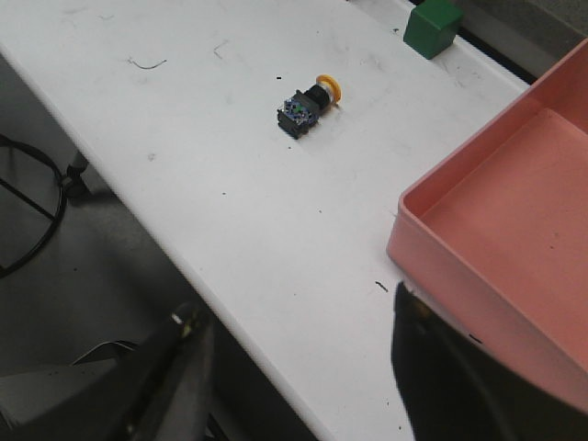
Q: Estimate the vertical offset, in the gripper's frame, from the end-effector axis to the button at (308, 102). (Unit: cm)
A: 0.4 cm up.
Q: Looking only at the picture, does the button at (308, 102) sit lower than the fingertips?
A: No.
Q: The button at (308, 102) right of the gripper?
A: Yes.
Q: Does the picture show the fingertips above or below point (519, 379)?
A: Above.
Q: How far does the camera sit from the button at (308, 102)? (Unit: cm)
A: Approx. 52.0 cm.
